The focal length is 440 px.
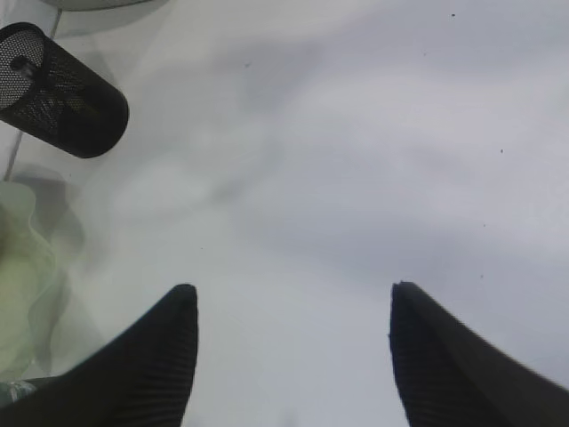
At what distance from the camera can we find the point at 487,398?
0.222 feet

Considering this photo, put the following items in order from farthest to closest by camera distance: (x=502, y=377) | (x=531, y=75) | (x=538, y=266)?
(x=531, y=75) → (x=538, y=266) → (x=502, y=377)

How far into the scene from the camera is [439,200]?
0.317 meters

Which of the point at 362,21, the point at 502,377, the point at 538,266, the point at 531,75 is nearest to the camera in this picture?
the point at 502,377

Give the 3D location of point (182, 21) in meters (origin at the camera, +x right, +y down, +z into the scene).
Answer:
(-0.103, -0.179, 0.446)

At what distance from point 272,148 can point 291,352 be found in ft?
0.541

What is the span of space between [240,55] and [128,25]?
0.147 metres

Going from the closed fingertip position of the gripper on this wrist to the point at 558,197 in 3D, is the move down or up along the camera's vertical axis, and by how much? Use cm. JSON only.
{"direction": "up", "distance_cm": 3.3}

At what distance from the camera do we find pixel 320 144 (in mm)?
360

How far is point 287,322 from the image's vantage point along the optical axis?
32.7cm

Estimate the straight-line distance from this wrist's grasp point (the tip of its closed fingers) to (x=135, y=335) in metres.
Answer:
0.045

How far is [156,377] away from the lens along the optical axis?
0.089m

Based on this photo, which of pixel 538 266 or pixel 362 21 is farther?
pixel 362 21

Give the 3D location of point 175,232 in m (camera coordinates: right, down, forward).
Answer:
(-0.095, 0.029, 0.380)

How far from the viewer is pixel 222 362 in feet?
1.097

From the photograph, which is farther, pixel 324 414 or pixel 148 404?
pixel 324 414

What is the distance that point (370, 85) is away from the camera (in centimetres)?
36.0

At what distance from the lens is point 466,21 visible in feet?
1.146

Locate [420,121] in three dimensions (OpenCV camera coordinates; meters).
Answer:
(0.104, -0.060, 0.338)

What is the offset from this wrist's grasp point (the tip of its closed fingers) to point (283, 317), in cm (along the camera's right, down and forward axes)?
(-0.4, 5.7, 20.8)

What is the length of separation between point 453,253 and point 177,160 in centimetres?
24.7

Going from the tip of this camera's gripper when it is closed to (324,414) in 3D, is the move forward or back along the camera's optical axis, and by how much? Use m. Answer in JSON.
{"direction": "forward", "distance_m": 0.181}

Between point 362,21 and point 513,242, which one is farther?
point 362,21

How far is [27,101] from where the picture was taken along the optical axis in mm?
352

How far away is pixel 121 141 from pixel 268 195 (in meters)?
0.169

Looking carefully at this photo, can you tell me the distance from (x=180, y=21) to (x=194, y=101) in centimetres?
9.6

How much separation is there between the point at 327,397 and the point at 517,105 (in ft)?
0.812
